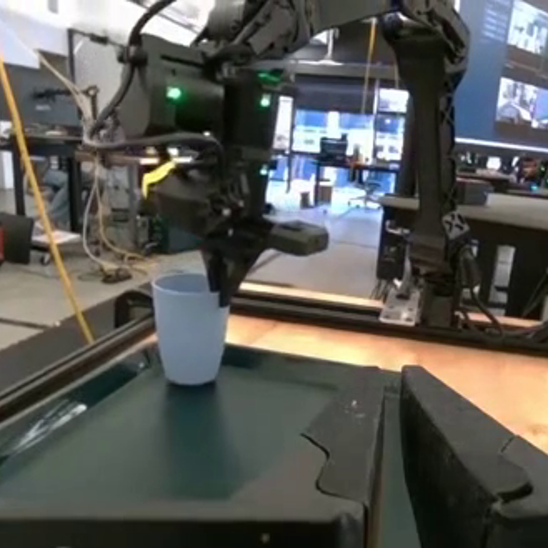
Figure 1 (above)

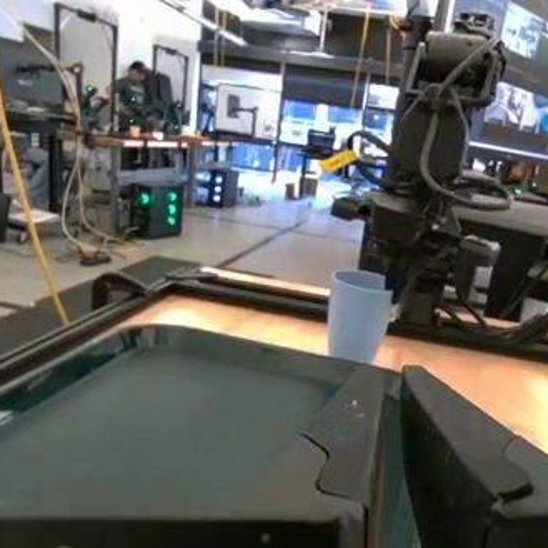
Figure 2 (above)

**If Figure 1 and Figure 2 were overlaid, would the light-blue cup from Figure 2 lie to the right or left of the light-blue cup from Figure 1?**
right

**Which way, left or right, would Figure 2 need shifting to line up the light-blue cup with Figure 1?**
left

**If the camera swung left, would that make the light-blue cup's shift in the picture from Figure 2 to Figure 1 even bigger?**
no

